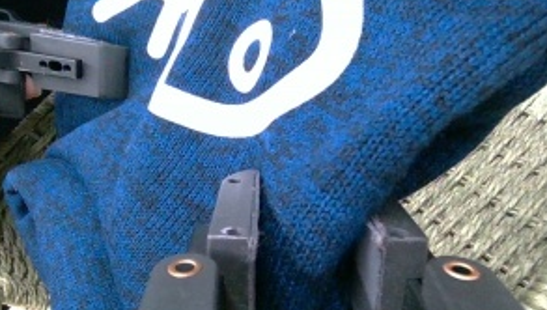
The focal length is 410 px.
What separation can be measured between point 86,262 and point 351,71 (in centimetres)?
11.2

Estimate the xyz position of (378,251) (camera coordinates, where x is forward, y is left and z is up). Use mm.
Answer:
(71, -18, -17)

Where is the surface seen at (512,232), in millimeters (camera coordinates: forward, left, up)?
(195, -114, -37)

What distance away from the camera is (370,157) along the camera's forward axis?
0.08 m

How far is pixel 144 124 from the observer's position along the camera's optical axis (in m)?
0.14

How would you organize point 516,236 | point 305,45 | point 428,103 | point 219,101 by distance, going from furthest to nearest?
point 516,236 → point 219,101 → point 305,45 → point 428,103

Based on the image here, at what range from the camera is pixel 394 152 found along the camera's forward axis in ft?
0.25

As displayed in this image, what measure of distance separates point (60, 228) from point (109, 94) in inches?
2.52

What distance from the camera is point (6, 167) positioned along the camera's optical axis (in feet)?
0.80

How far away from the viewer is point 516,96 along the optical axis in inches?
3.32

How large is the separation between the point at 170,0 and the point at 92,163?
7.6cm

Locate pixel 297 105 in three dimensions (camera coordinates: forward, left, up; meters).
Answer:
(0.095, -0.006, 0.011)

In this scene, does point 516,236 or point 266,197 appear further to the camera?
point 516,236

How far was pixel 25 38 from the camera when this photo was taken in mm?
172

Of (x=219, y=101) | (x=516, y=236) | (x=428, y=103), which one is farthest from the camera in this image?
(x=516, y=236)

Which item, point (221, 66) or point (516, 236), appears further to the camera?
point (516, 236)

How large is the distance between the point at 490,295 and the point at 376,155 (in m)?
0.03

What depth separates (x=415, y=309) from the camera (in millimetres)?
66

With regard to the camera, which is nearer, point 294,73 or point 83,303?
point 294,73

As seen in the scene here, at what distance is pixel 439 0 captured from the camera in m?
0.08

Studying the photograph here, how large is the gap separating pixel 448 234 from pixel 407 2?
155 millimetres

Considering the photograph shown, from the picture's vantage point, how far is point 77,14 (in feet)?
0.65
